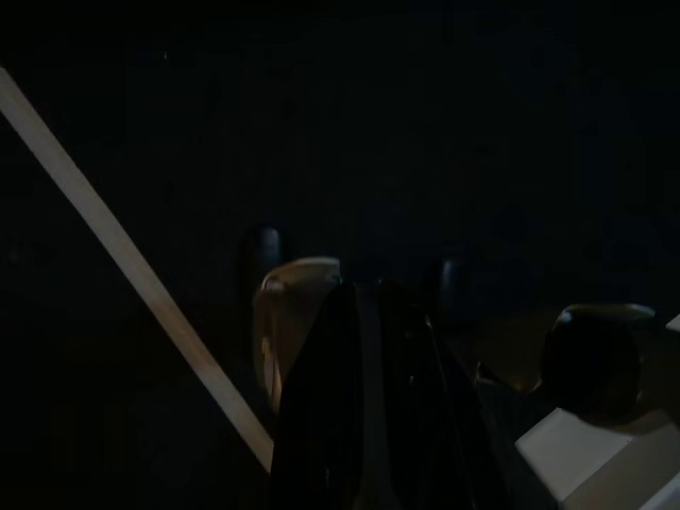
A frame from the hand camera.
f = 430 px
Q: At what distance from the camera does the spot at pixel (x=209, y=301) appear?
A: 100 cm B: 20 cm C: 59 cm D: 35 cm
A: C
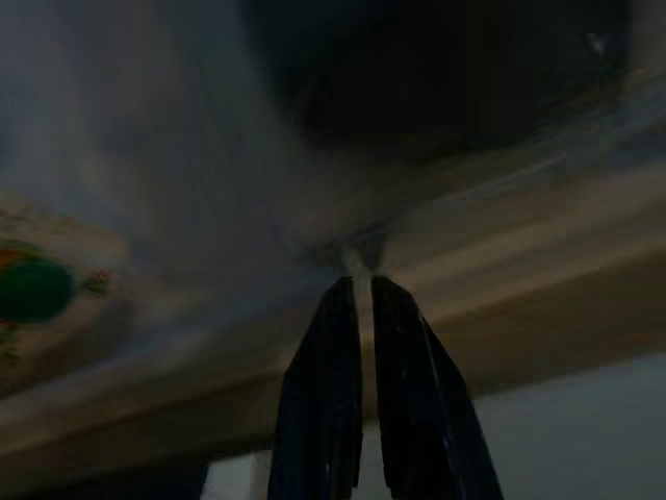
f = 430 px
Q: At what distance from the camera does the spot at pixel (x=527, y=299) appear?
A: 10 cm B: 7 cm C: 15 cm D: 22 cm
A: A
